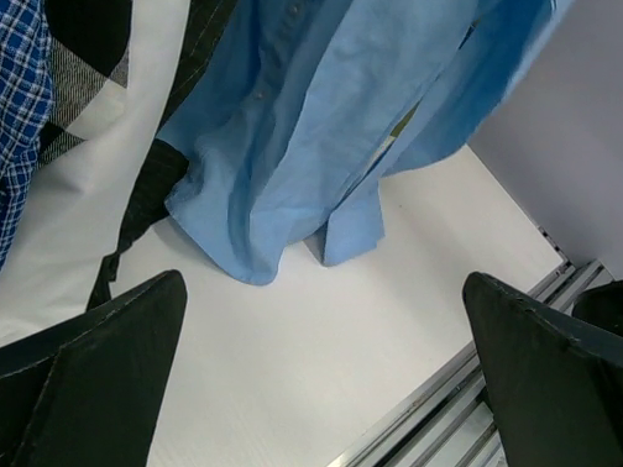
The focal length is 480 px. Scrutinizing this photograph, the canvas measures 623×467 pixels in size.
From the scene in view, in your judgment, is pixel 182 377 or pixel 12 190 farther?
pixel 182 377

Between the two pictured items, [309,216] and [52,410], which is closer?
[52,410]

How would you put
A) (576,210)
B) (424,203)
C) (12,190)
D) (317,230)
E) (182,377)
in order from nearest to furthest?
1. (12,190)
2. (182,377)
3. (317,230)
4. (424,203)
5. (576,210)

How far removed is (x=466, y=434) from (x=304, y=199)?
0.288m

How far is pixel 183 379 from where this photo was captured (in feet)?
1.294

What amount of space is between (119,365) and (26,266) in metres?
0.208

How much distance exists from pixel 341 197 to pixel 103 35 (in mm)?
274

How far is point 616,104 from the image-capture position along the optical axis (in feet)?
2.234

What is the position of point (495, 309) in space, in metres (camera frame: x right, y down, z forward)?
(0.048, 0.020, 0.124)

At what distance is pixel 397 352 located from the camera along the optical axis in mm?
500

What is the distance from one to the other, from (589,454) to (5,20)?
7.86 inches

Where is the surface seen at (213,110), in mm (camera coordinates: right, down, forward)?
(-92, -115, 453)

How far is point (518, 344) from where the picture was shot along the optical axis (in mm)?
109

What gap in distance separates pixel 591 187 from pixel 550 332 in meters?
0.766

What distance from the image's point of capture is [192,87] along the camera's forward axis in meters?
0.325

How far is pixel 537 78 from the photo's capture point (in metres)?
0.750

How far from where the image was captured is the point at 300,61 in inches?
13.76

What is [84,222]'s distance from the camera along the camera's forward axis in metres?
0.285

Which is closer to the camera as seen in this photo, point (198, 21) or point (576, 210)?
point (198, 21)

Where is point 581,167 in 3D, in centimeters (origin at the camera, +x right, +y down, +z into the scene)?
(43.1, -10.5, 74.2)

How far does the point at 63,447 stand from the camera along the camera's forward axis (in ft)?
0.275

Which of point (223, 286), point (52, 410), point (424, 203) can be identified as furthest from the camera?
point (424, 203)

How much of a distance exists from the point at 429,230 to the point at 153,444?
0.412 metres
